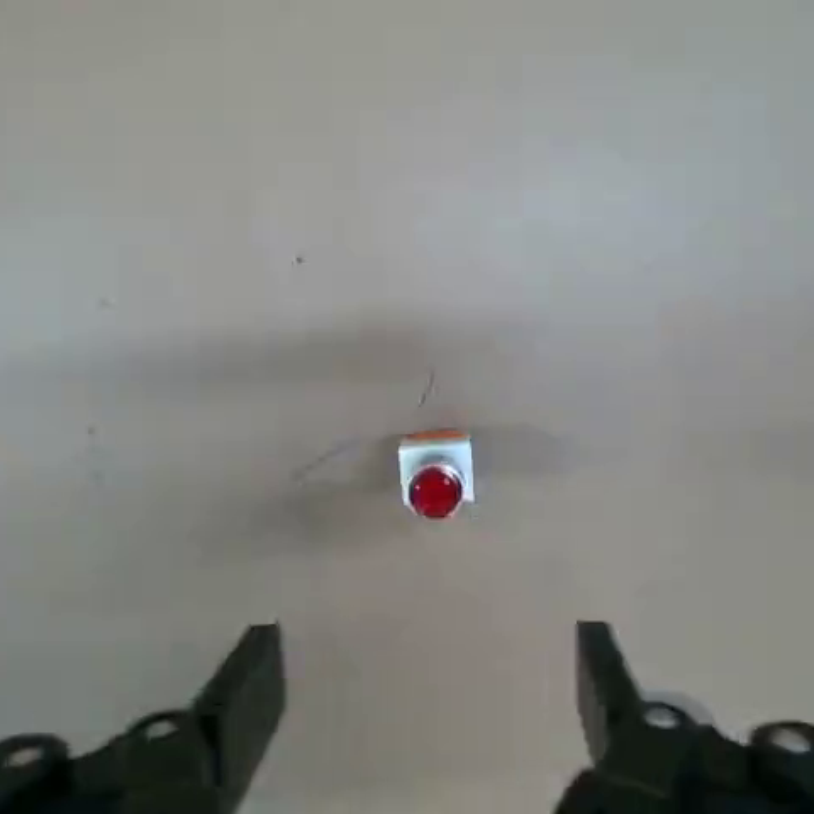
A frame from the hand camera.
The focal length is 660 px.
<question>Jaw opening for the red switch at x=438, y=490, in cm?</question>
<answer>Somewhere near 2.4 cm.</answer>
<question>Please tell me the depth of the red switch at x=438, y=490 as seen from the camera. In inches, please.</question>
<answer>Roughly 11.9 in.</answer>
